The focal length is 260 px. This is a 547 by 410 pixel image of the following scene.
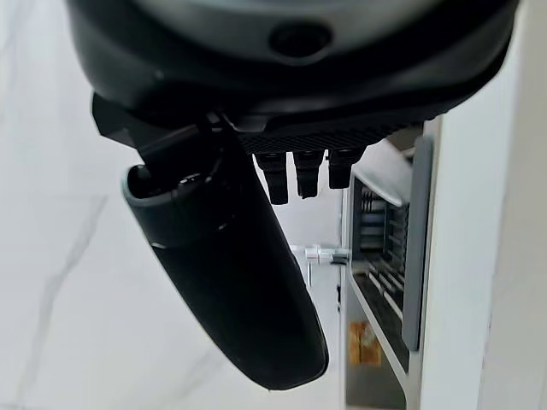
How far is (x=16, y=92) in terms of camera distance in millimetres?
694

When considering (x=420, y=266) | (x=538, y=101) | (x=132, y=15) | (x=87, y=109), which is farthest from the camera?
(x=87, y=109)

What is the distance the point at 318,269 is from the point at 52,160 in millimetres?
797

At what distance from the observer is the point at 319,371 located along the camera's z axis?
3.69 inches

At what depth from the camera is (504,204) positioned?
0.504ft

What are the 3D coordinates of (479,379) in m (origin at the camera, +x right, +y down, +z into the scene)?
(0.135, 0.109, 0.167)

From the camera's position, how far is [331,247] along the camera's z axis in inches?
27.91

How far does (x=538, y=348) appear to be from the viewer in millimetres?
161

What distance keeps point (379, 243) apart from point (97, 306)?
0.795 metres

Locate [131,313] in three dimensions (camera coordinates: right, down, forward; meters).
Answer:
(-0.414, 0.292, 0.747)

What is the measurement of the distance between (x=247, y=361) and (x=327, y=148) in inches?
3.00

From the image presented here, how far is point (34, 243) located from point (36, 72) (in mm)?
477

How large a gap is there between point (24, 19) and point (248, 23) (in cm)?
105.1

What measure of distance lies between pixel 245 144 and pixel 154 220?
34 mm

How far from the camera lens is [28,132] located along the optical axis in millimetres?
703

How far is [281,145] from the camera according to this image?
0.277ft

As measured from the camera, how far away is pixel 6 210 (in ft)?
2.403

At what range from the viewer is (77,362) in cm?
77.5

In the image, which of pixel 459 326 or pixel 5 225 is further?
pixel 5 225

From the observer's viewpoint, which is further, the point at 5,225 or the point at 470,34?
the point at 5,225

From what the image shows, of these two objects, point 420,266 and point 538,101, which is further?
point 420,266

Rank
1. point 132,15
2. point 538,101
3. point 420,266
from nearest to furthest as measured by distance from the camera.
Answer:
1. point 132,15
2. point 538,101
3. point 420,266

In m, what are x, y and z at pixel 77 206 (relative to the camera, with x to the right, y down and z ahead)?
(-0.549, -0.021, 0.717)
